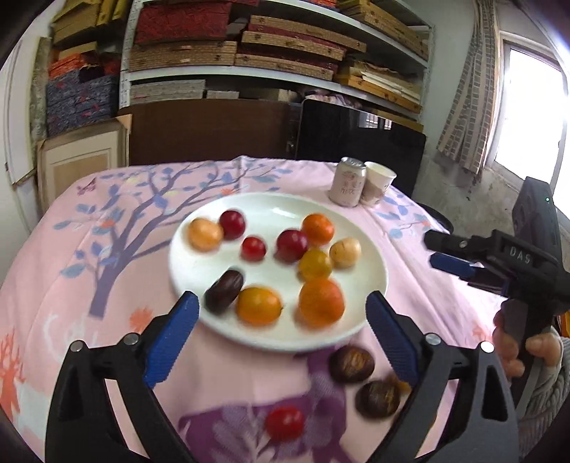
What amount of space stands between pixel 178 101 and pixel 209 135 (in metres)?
0.245

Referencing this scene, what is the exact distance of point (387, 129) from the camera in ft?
3.636

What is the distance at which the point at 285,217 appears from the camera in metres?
0.343

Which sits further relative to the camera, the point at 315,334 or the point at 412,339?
the point at 315,334

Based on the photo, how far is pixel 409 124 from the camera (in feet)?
3.885

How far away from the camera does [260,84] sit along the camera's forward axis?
101.0 centimetres

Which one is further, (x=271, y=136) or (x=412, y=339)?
(x=271, y=136)

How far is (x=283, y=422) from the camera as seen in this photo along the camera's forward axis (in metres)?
0.111

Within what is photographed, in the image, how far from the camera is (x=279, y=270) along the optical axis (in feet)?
0.844

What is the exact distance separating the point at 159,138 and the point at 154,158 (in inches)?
3.95

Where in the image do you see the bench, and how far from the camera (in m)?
[107,285], 0.191 m

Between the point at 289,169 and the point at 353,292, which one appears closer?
the point at 353,292

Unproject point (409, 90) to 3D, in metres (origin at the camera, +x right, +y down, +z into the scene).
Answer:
(0.879, -0.994, 1.069)

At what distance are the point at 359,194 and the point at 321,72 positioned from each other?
0.939m

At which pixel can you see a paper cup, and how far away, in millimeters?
[379, 183], 409 millimeters

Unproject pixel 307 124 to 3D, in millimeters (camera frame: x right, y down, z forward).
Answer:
(127, -551, 994)

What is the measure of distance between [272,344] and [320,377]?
0.201ft

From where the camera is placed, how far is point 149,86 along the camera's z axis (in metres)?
0.747

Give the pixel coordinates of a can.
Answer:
(347, 187)

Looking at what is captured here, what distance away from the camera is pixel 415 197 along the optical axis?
1484mm

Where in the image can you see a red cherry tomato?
[284, 424]
